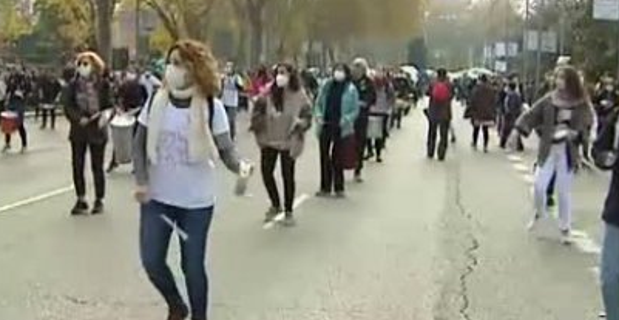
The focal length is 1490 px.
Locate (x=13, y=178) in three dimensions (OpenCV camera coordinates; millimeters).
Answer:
(-4170, 260, 20915)

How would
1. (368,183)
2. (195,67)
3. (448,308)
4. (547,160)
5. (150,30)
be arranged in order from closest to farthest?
(195,67) → (448,308) → (547,160) → (368,183) → (150,30)

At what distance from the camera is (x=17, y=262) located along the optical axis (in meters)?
11.8

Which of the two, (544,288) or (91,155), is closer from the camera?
(544,288)

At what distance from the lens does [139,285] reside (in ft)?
34.6

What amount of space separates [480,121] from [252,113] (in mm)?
17076

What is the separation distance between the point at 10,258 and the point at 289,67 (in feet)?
16.9

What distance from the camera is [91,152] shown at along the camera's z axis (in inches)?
629

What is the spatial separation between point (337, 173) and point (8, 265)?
7.62 meters

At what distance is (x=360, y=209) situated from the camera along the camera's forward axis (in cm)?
1695

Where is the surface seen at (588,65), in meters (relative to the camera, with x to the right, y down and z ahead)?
(10.36, -3.49, 55.65)

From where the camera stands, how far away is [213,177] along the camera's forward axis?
854 cm

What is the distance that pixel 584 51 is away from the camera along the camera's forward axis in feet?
185

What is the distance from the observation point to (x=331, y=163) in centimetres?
1842

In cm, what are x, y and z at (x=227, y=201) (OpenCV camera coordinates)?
(-95, 49, 1738)

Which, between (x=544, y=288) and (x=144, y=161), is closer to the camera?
(x=144, y=161)

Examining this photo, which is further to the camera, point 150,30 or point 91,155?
point 150,30

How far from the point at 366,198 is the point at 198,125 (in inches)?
406

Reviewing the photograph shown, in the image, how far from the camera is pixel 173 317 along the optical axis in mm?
8486

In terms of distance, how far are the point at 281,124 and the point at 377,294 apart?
5.19 m

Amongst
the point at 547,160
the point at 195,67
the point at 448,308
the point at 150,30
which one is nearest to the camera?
the point at 195,67

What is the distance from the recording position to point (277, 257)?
12445 millimetres

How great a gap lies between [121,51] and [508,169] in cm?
4007
